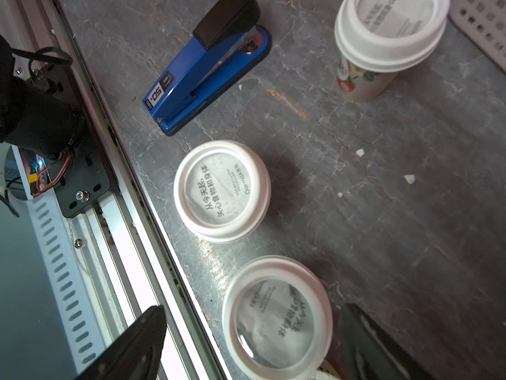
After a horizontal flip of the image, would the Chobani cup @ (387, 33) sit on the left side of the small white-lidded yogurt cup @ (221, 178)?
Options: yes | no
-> yes
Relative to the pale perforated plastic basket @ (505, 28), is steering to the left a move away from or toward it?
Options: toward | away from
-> away from
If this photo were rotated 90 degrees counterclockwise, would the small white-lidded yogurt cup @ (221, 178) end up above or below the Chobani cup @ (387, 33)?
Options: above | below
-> below
